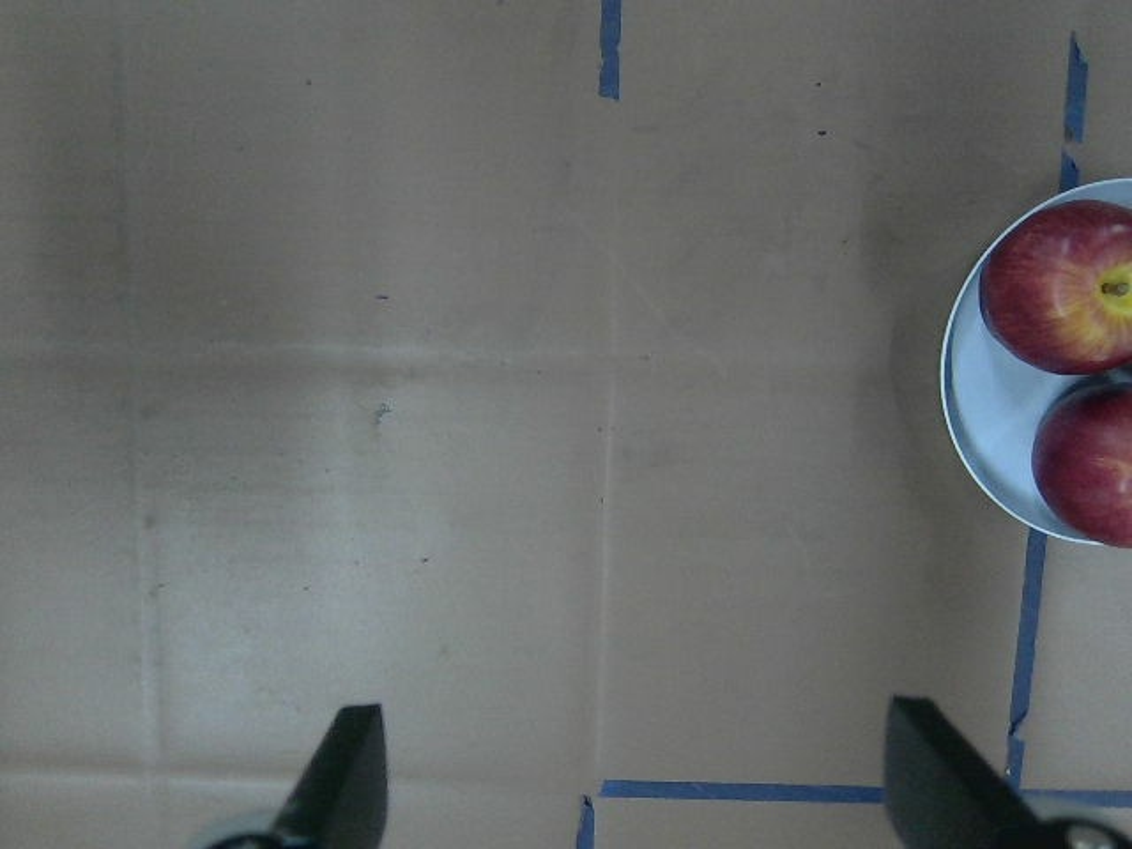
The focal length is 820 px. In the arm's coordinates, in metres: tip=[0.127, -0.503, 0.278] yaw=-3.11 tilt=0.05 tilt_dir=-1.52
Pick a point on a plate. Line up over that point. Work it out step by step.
Plate: at (996, 397)
Going straight down, the gripper lands at: (598, 507)
Gap right in the picture ~ 0.205 m
Gap up in the picture ~ 0.055 m
Picture right, in the arm's axes = (cos(yaw), sin(yaw)) = (cos(-3.11), sin(-3.11)) = (-1.000, -0.032)
Picture up, in the arm's axes = (-sin(yaw), cos(yaw)) = (0.032, -1.000)
Move = gap right * picture right + gap up * picture up = 0.205 * (-1.000, -0.032) + 0.055 * (0.032, -1.000) = (-0.203, -0.062) m
New position = tip + move = (0.127, -0.503) + (-0.203, -0.062) = (-0.076, -0.565) m
Distance to move = sqrt((-0.203)**2 + (-0.062)**2) = 0.212 m
Lined up already (within 0.02 m)? 0.212 >= 0.02, so no
